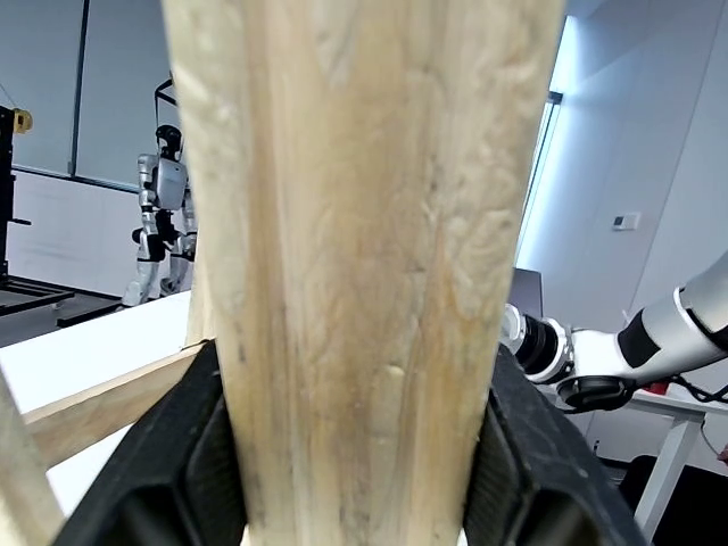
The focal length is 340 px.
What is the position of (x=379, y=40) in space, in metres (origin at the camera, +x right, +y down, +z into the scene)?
(0.002, -0.035, 0.046)

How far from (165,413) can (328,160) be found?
0.167 ft

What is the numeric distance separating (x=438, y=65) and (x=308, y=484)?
71 mm

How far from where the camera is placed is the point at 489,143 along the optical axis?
0.051 meters

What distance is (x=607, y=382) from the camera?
1.180ft

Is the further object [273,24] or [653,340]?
[653,340]

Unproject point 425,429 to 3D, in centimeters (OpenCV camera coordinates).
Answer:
(1.1, 2.3, 6.1)

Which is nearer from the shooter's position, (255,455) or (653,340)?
(255,455)

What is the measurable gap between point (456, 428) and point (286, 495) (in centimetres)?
3.4

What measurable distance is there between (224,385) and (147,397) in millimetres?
207

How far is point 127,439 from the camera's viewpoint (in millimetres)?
58

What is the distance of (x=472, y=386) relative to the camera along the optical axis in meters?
0.059

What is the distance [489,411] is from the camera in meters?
0.063

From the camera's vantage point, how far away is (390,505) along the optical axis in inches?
2.59

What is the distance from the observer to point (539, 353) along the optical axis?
1.183 feet

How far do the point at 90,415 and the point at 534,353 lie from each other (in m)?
0.369

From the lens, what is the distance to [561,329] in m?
0.376

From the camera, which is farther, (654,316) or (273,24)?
(654,316)

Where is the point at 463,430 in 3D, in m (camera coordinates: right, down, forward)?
(0.018, 0.024, 0.061)

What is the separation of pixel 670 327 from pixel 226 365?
16.06 inches

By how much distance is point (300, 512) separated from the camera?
0.067 m
